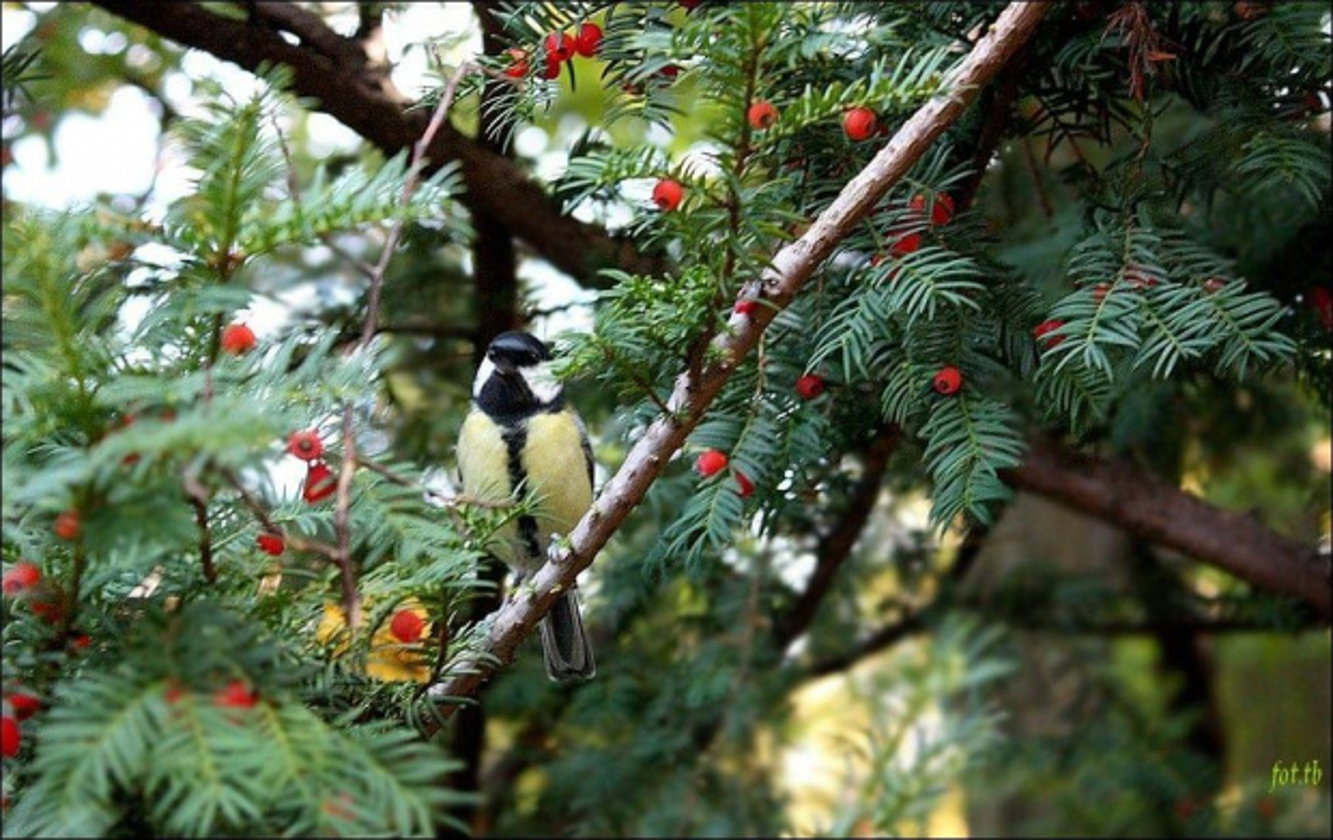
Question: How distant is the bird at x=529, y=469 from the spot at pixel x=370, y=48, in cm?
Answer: 16.9 cm

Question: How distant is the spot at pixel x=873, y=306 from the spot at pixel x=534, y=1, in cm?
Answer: 14.2 cm

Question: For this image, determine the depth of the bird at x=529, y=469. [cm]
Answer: 76.5 cm

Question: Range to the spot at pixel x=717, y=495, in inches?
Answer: 23.9 in

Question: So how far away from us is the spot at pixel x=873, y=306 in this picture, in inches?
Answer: 23.9 in

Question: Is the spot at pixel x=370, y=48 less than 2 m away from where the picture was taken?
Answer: Yep

